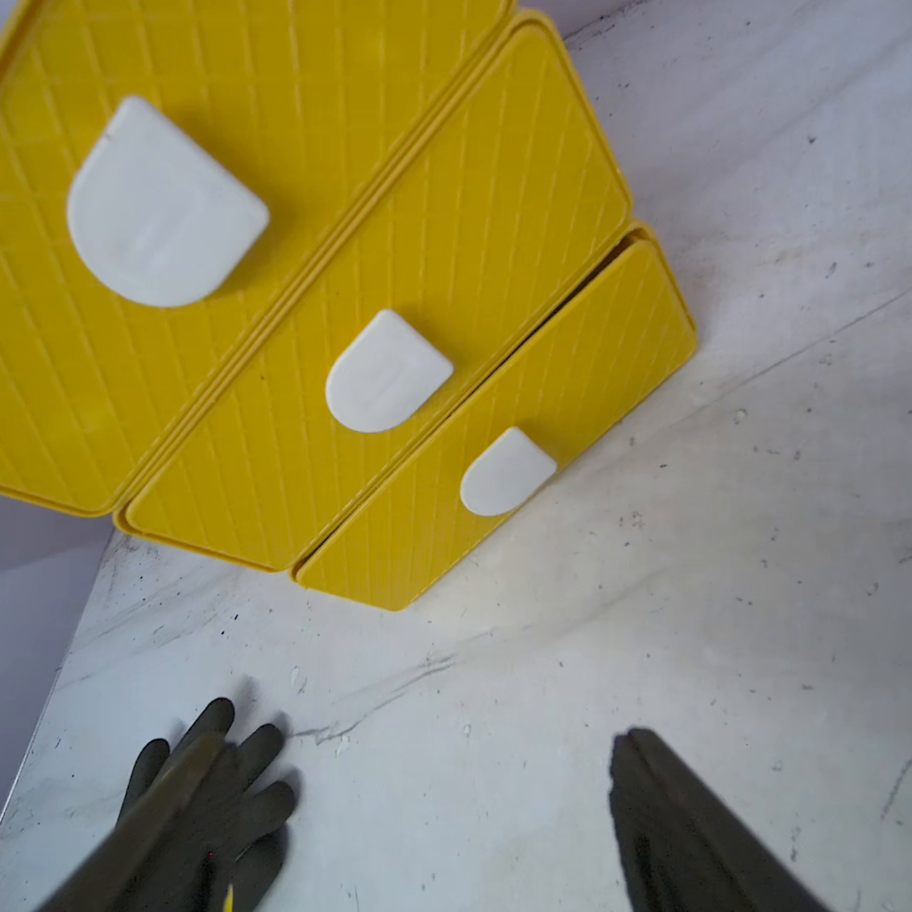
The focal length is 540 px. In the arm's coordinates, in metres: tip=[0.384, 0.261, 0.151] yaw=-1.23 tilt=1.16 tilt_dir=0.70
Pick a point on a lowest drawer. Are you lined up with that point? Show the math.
Lowest drawer: at (592, 358)
Where the gripper would land, going straight down: (668, 794)
Gap right in the image ≈ 0.020 m (as if seen from straight overhead; perspective puts the point's pixel left of the landing spot)
Gap up in the image ≈ 0.131 m
Image right, in the arm's axes = (cos(yaw), sin(yaw)) = (cos(-1.23), sin(-1.23)) = (0.334, -0.942)
Image up, in the arm's axes = (-sin(yaw), cos(yaw)) = (0.942, 0.334)
Move = gap right × image right + gap up × image up = 0.020 × (0.334, -0.942) + 0.131 × (0.942, 0.334) = (0.130, 0.025) m
New position = tip + move = (0.384, 0.261) + (0.130, 0.025) = (0.514, 0.286) m
Length of the move = √(0.130² + 0.025²) = 0.132 m
Lined up (within 0.02 m)? 0.132 ≥ 0.02, so no
